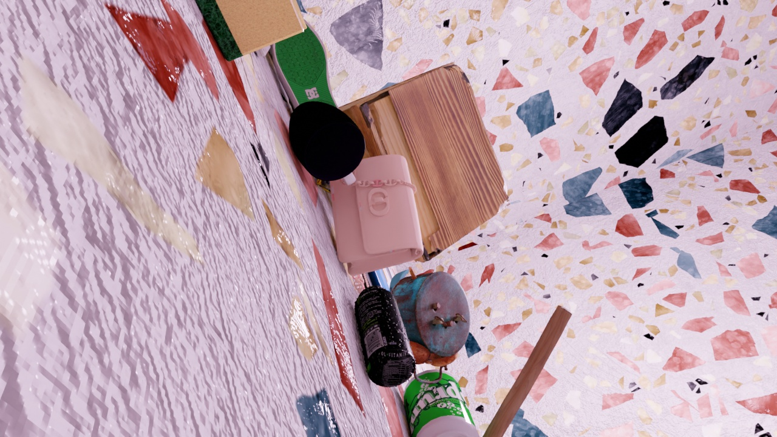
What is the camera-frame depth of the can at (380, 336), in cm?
63.9
